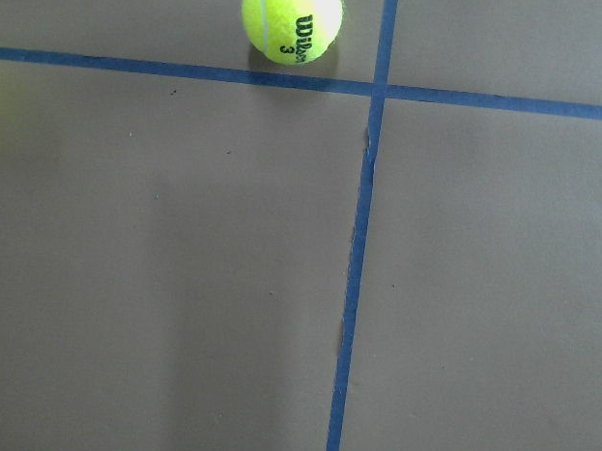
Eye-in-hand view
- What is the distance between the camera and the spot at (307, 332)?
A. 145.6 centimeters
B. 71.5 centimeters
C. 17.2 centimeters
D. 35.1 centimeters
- D. 35.1 centimeters
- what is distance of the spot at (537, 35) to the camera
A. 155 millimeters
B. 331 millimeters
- B. 331 millimeters
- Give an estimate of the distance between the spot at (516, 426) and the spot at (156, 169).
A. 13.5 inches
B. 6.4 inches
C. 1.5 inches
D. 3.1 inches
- A. 13.5 inches
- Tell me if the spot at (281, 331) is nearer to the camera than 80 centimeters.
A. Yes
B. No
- A. Yes
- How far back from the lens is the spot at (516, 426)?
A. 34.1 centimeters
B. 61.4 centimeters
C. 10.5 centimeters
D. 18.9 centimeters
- A. 34.1 centimeters
